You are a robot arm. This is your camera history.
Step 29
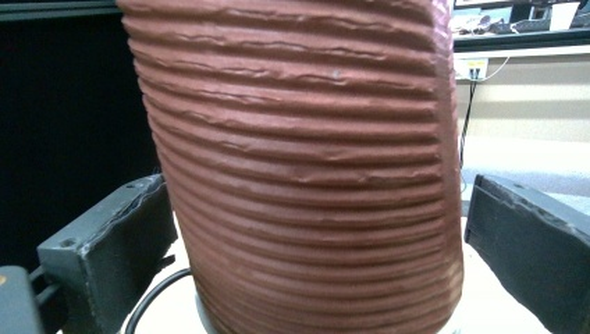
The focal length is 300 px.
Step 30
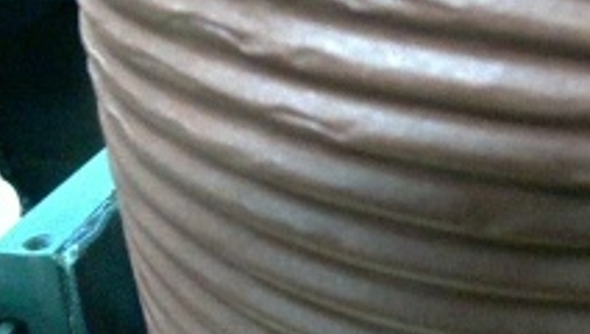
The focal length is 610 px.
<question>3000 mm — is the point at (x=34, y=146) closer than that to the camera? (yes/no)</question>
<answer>Yes</answer>
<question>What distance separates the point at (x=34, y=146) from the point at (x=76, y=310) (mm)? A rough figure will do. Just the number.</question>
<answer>1601</answer>
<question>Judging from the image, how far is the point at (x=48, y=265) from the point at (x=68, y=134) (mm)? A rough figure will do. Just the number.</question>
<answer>1549</answer>
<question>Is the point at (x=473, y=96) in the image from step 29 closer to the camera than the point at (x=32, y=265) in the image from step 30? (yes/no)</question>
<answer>No</answer>
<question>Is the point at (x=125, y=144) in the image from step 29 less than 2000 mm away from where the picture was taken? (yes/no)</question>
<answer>Yes</answer>
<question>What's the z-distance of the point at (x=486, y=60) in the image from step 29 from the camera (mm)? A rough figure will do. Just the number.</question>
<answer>1204</answer>
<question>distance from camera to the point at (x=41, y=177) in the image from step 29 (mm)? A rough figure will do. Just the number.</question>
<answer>846</answer>
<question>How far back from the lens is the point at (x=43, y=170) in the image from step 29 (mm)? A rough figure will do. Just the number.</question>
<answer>851</answer>
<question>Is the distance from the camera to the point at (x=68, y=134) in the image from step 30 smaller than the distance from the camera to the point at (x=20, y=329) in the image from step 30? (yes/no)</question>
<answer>No</answer>
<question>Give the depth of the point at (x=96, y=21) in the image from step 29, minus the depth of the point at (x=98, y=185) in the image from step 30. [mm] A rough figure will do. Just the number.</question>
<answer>874</answer>
